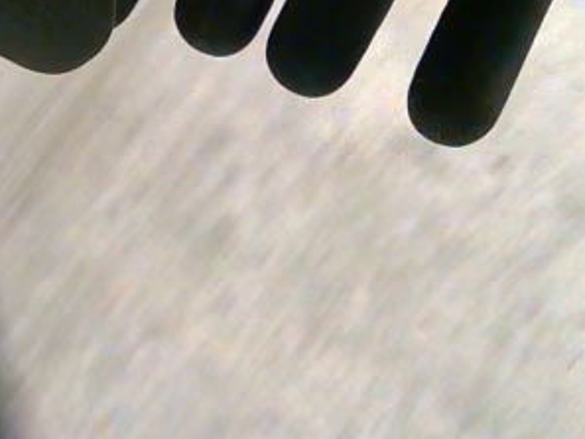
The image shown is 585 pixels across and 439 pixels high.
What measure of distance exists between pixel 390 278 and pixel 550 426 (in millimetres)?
183

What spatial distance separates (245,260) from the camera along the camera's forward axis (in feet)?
2.387

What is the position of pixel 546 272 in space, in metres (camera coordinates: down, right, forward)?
(0.045, 0.224, 0.726)

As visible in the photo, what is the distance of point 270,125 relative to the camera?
28.67 inches

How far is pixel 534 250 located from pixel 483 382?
12.5 centimetres

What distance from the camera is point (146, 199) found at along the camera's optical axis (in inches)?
28.67

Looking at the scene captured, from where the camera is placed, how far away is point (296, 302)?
28.63 inches

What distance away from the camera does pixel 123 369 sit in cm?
72.7

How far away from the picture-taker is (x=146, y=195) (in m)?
0.728

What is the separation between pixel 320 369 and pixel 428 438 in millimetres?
110

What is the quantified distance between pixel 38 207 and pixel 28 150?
0.056m

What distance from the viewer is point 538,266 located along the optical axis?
72.6cm

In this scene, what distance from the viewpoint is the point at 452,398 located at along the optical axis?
72.6 centimetres

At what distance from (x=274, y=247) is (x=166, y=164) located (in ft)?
0.418

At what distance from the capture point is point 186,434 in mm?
726

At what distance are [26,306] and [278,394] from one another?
24.8cm

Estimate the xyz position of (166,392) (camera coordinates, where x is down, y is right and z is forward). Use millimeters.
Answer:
(157, -116, 726)

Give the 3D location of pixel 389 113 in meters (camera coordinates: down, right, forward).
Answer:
(-0.100, 0.089, 0.728)
